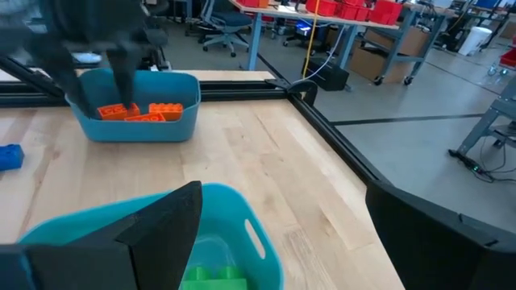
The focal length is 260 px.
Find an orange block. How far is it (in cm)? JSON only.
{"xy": [114, 112], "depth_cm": 46.7}
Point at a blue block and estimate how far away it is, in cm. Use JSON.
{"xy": [11, 152], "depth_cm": 35.8}
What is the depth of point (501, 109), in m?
2.039
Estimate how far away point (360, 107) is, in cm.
281.8
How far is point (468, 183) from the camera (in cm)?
199.9
